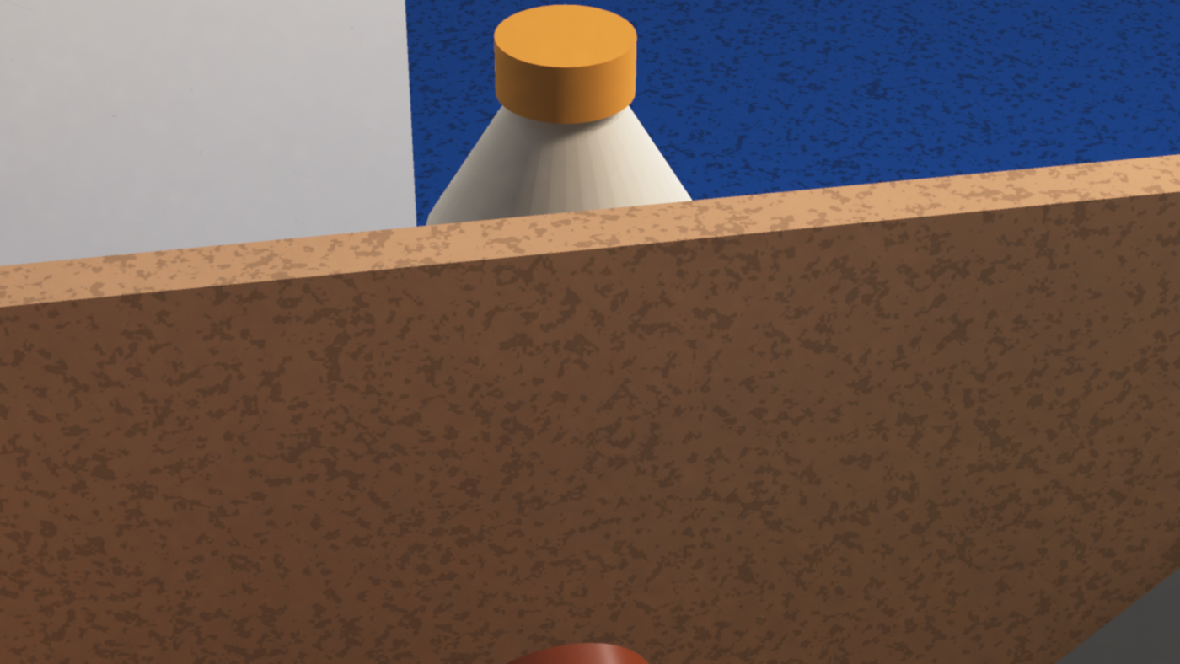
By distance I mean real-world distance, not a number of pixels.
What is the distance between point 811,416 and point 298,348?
0.297ft

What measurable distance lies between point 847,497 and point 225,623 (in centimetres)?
11.3

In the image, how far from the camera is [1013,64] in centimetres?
241.2

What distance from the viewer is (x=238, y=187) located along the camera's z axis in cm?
66.2

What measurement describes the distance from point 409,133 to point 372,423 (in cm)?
40.6

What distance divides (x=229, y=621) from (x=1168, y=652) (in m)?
0.166

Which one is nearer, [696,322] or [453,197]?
[696,322]

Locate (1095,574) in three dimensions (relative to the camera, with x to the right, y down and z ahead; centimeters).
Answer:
(9.8, 4.7, 36.9)

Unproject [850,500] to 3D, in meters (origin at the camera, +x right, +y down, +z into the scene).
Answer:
(0.047, 0.031, 0.346)

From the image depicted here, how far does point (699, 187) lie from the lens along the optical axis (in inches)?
84.70

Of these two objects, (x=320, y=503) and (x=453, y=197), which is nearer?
(x=320, y=503)

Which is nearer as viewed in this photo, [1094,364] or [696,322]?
[696,322]

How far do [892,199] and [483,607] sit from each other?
0.103 m

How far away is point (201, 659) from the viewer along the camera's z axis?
1.105 feet

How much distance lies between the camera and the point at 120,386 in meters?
0.301

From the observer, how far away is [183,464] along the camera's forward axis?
1.025 feet

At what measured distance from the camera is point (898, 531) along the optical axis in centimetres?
35.2

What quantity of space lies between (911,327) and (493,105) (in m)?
2.010

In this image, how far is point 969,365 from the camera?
333mm

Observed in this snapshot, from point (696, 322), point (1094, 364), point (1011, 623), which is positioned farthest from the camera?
point (1011, 623)

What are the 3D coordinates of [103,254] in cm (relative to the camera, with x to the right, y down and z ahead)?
(-16.2, -2.6, 63.3)

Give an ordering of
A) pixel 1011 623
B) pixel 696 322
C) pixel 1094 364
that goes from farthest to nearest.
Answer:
pixel 1011 623
pixel 1094 364
pixel 696 322

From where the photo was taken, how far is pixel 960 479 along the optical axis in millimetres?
348
